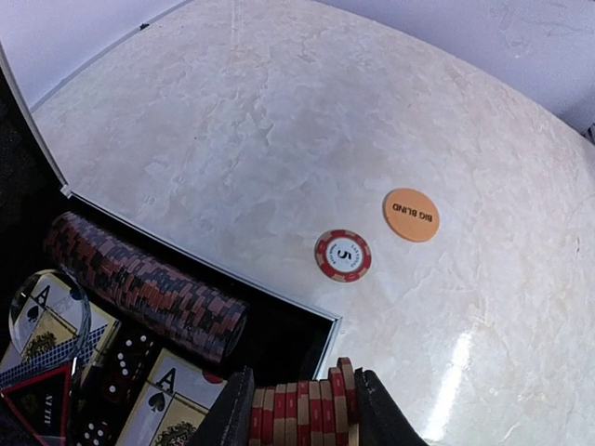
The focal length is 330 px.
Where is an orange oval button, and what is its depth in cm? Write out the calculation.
Position in the image: (412, 216)
Edge pixels: (390, 192), (432, 235)
Span in the image = sqrt((432 - 390)^2 + (235 - 192)^2) = 60 px
Real span ≈ 4.9 cm
Distance from the camera = focal length * real span / span in the image = 330 * 4.9 / 60 = 27.0 cm
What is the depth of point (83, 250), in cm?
16.4
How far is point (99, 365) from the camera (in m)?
0.155
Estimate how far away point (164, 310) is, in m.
0.157
